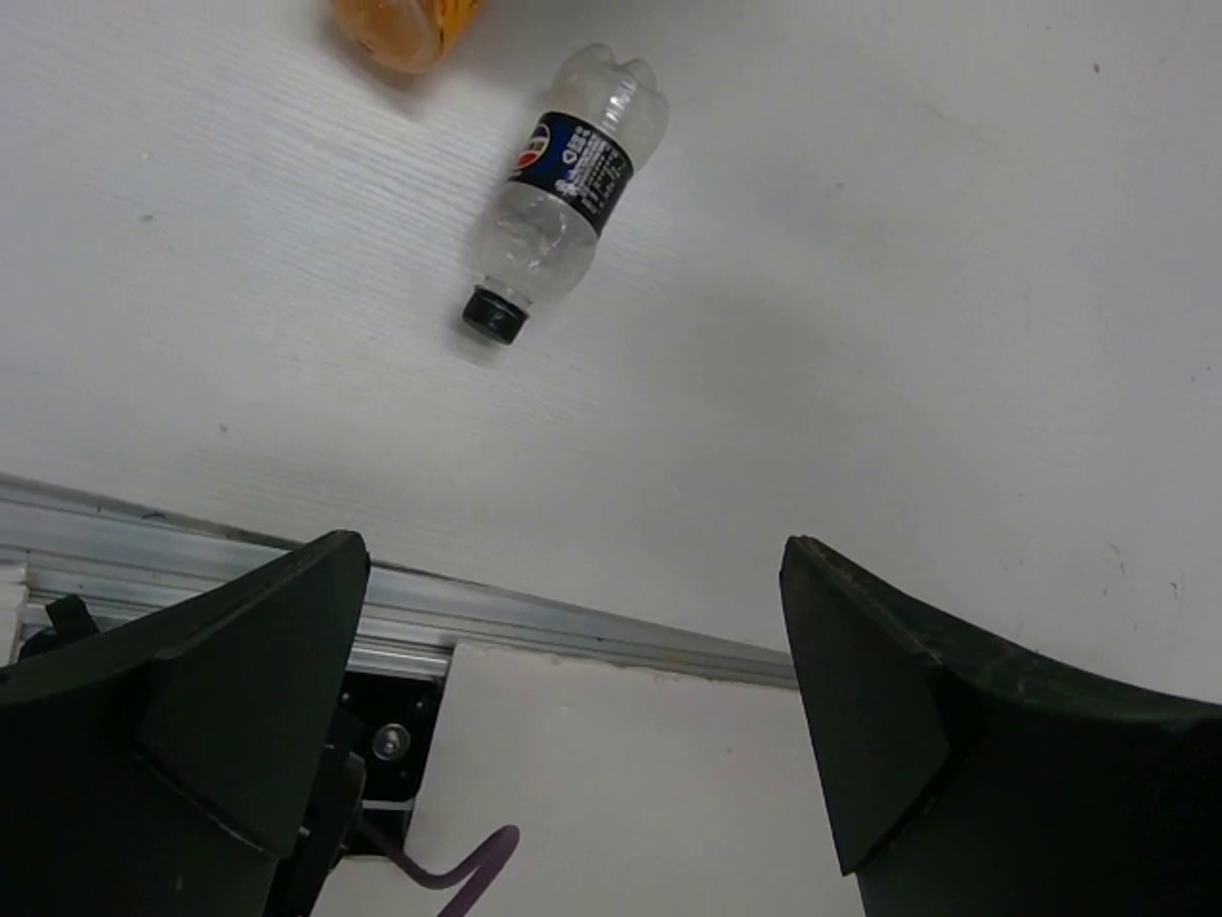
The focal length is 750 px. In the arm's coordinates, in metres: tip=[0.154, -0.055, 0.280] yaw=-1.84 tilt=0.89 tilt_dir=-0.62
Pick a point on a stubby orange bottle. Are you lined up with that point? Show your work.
Stubby orange bottle: at (409, 37)
Where the gripper would land if it went straight down: (394, 464)
Error right in the image ≈ 0.003 m
Error up in the image ≈ 0.198 m
Image right, in the arm's axes = (cos(yaw), sin(yaw)) = (cos(-1.84), sin(-1.84)) = (-0.266, -0.964)
Image up, in the arm's axes = (-sin(yaw), cos(yaw)) = (0.964, -0.266)
Move = error right × image right + error up × image up = 0.003 × (-0.266, -0.964) + 0.198 × (0.964, -0.266) = (0.190, -0.056) m
Target = tip + move = (0.154, -0.055) + (0.190, -0.056) = (0.344, -0.111) m
Length of the move = √(0.190² + (-0.056)²) = 0.198 m
Lined up (within 0.02 m)? 0.198 ≥ 0.02, so no
